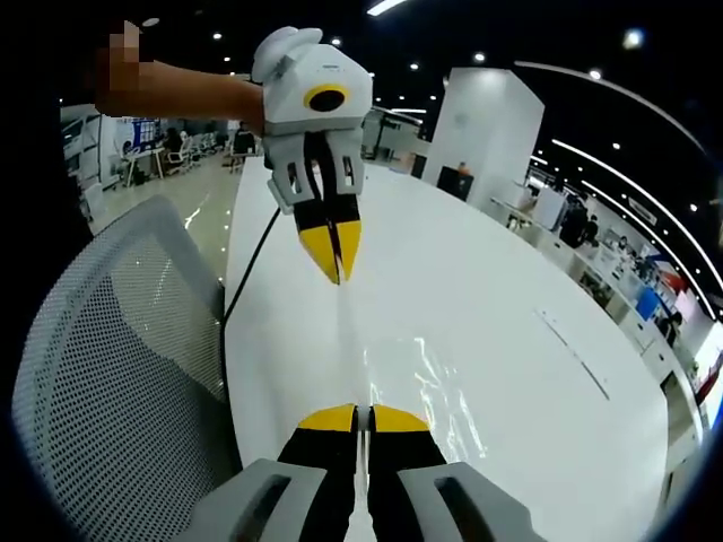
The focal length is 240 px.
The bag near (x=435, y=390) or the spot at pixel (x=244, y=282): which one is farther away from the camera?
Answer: spot at pixel (x=244, y=282)
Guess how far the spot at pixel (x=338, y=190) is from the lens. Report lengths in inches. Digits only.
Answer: 6.9
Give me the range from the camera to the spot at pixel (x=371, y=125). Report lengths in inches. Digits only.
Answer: 187.0
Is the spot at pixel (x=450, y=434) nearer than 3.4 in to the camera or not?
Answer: nope
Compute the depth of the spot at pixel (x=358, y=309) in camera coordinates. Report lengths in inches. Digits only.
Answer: 13.0
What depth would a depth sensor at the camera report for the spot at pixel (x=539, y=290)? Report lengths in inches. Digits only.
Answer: 21.4
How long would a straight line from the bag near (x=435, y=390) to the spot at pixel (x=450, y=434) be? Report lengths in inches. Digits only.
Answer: 2.3
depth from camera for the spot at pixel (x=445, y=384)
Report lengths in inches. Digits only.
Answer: 10.1
